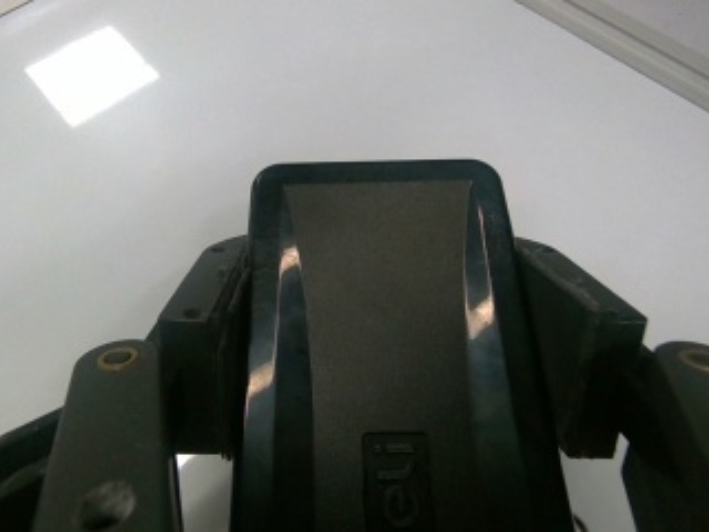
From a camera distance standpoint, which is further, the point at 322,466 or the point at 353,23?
the point at 353,23

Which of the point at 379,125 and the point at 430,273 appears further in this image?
the point at 379,125

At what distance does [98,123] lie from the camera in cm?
15.3

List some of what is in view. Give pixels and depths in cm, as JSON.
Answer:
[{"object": "black eraser", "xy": [377, 291], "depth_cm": 8.5}]

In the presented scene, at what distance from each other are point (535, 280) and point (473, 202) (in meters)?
0.019

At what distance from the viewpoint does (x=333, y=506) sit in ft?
0.223

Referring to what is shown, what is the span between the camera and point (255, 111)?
15.5cm

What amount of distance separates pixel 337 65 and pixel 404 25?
3.2 cm

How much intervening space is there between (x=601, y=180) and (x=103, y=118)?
0.159 metres

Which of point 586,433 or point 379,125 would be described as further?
point 379,125

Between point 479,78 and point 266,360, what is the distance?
0.128 meters

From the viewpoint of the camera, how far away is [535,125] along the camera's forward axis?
15.6 centimetres

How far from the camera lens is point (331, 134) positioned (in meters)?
0.152

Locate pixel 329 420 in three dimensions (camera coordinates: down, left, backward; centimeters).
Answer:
(2.4, 0.4, -7.4)

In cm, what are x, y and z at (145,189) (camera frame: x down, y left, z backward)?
(-2.3, 6.3, -14.1)

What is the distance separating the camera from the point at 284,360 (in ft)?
0.258

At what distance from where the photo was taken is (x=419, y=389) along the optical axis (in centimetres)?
7.7

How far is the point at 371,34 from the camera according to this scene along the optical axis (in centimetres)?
17.3
